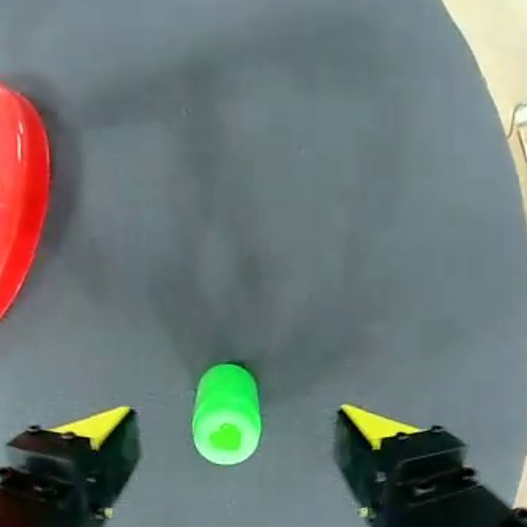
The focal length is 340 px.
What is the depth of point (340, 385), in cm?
15.7
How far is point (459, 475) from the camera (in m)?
0.062
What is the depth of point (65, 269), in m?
0.152
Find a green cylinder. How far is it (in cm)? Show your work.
Pixel: (226, 411)
Edges: (194, 414), (257, 414)
Apparent size = 257 - 194 = 63 px
True size ≈ 2.2 cm
Depth = focal length × true size / apparent size = 340 × 2.2 / 63 = 11.9 cm
